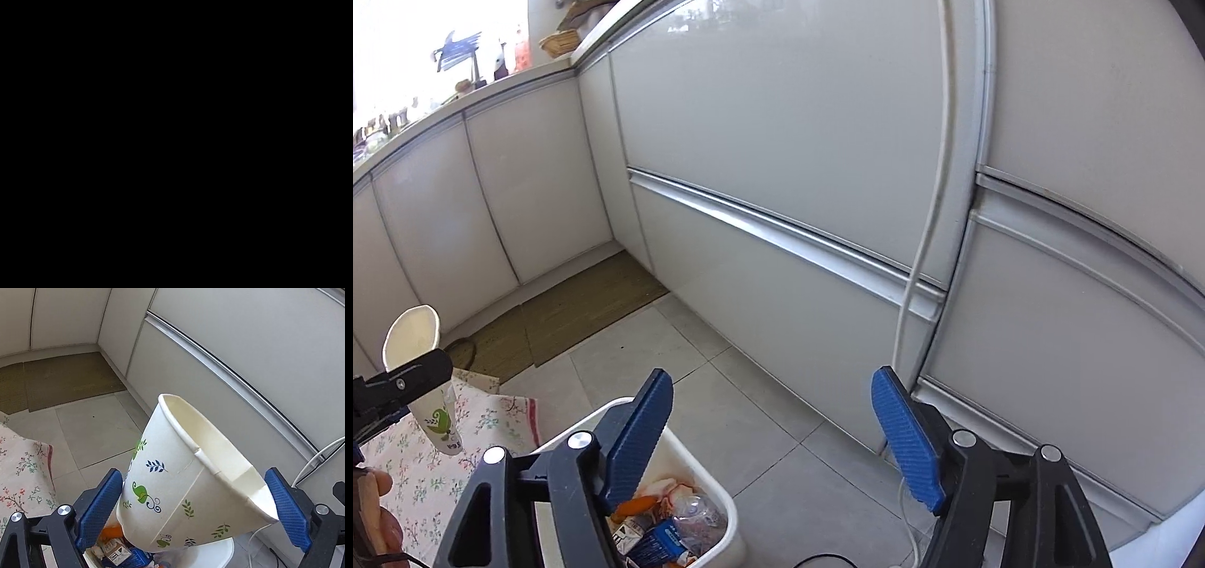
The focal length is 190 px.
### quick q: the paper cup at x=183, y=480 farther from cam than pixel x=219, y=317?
No

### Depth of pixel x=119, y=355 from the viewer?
82.2 cm

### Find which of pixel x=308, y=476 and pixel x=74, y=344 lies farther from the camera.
Pixel x=74, y=344

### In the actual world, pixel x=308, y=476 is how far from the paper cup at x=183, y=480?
43.7 cm

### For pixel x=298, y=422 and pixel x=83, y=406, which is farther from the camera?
Pixel x=83, y=406

